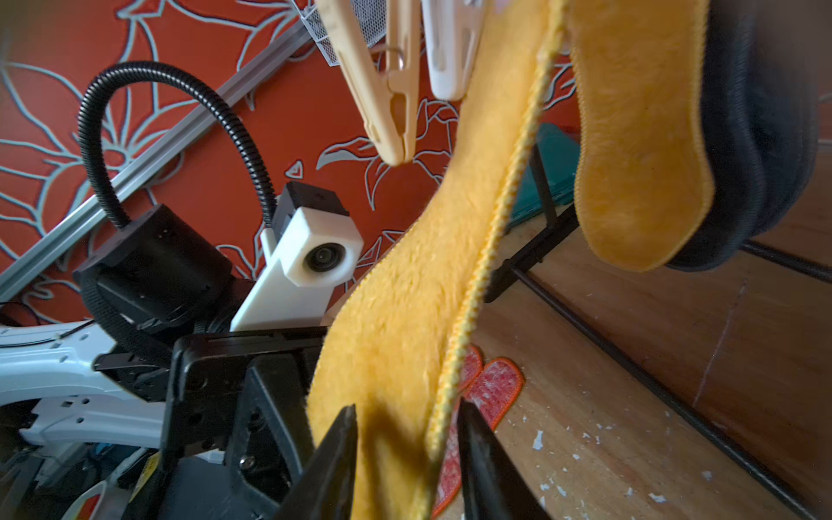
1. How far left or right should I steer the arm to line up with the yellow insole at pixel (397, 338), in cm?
Left 0.4cm
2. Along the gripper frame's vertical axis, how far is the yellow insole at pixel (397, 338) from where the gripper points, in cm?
Up 2.2cm
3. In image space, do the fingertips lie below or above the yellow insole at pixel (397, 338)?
Below
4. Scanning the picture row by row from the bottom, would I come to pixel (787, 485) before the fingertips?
Yes
